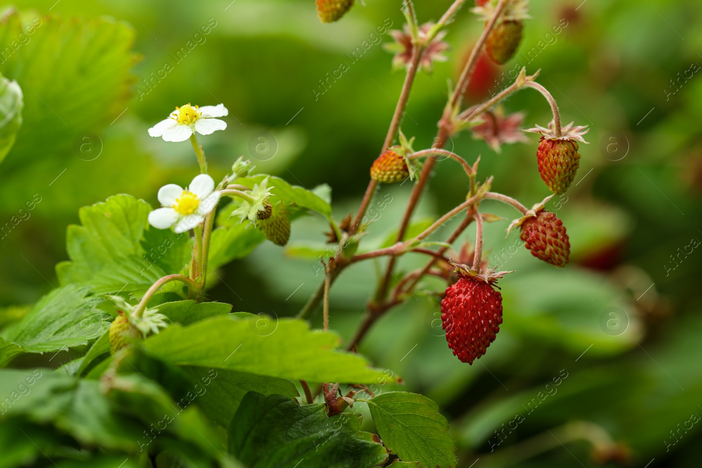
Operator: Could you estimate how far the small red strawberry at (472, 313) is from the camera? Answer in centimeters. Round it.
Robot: About 16 centimeters.
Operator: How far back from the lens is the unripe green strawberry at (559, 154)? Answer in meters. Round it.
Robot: Somewhere near 0.17 meters.
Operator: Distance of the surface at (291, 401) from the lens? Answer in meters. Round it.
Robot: Depth: 0.15 meters.
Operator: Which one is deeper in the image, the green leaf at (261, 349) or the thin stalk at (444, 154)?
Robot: My answer is the thin stalk.
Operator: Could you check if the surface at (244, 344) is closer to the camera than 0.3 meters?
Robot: yes
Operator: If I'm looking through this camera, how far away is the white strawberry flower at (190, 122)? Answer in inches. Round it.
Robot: That's 7 inches.
